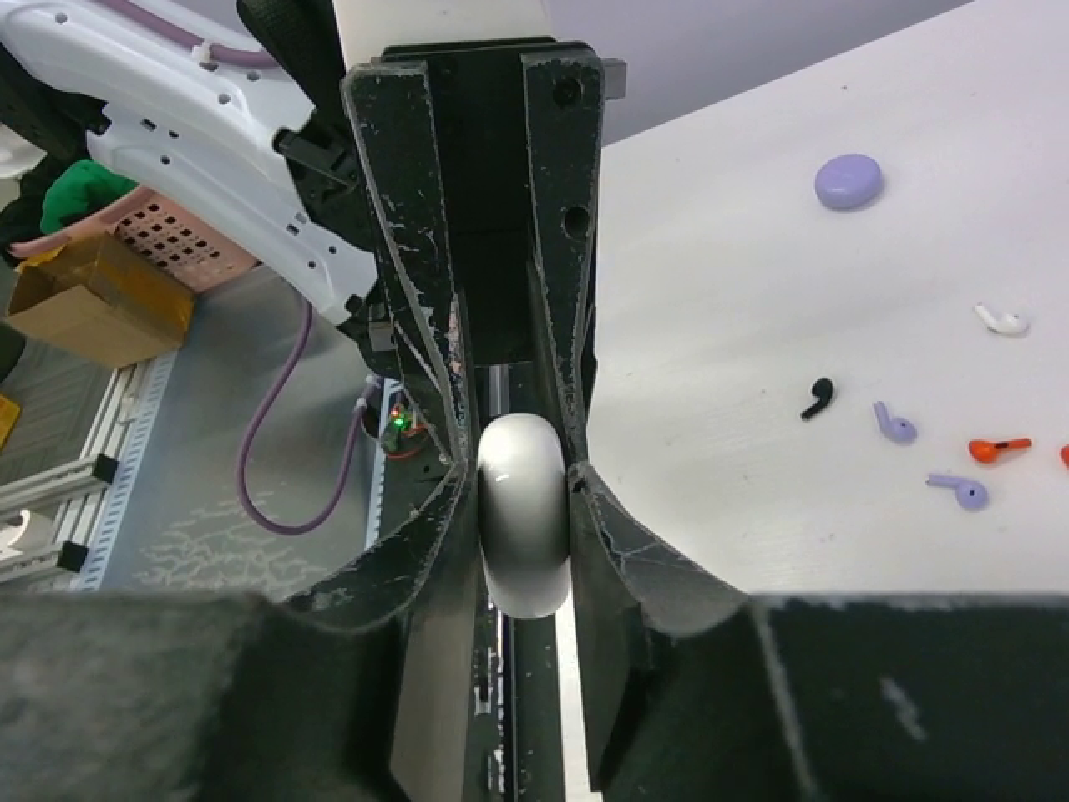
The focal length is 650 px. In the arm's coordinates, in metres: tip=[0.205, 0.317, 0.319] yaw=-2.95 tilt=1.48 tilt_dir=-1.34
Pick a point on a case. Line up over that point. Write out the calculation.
Case: pixel (523, 515)
Going straight down, the gripper lands at: (526, 476)
Gap right in the picture ≈ 0.002 m
Gap up in the picture ≈ -0.012 m
Picture right, in the arm's axes = (cos(yaw), sin(yaw)) = (cos(-2.95), sin(-2.95)) = (-0.982, -0.190)
Picture up, in the arm's axes = (-sin(yaw), cos(yaw)) = (0.190, -0.982)
Move = gap right · picture right + gap up · picture up = 0.002 · (-0.982, -0.190) + (-0.012) · (0.190, -0.982) = (-0.004, 0.011) m
New position = tip + move = (0.205, 0.317) + (-0.004, 0.011) = (0.201, 0.328) m
Distance to move = √((-0.004)² + 0.011²) = 0.012 m
Lined up already (within 0.02 m)? 0.012 < 0.02, so yes
